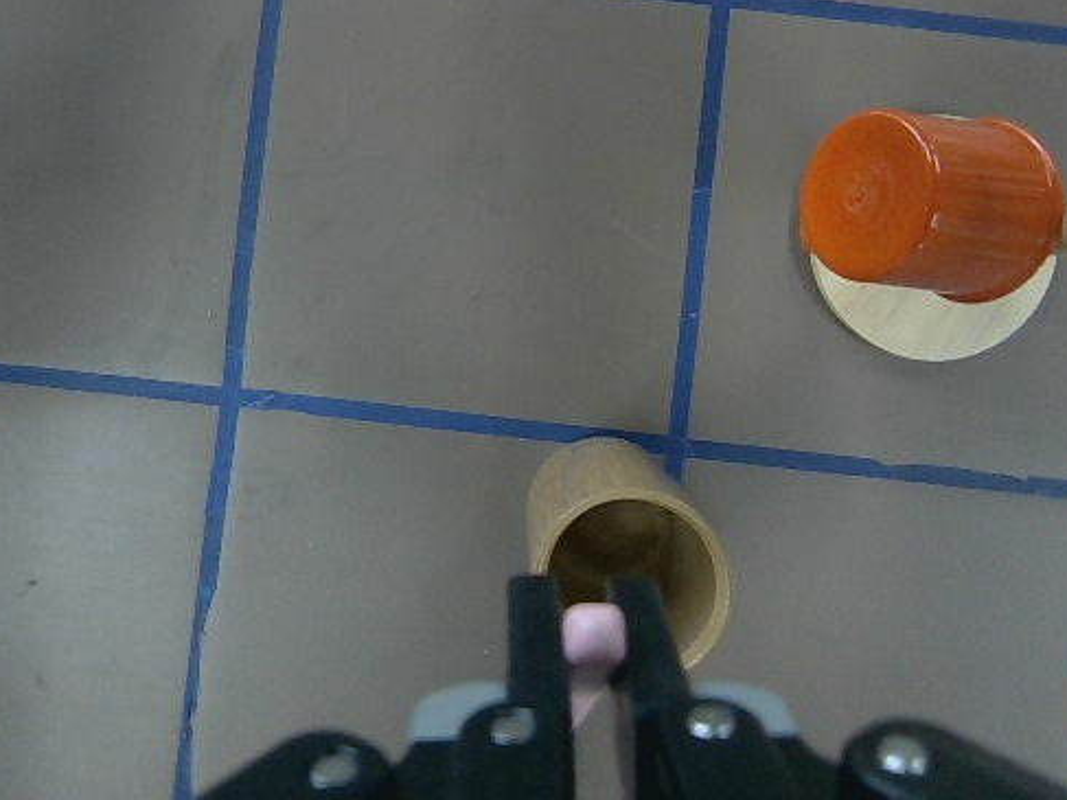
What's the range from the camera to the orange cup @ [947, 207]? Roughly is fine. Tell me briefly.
The distance between the lens and the orange cup @ [947, 207] is 36 cm.
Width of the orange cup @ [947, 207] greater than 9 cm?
No.
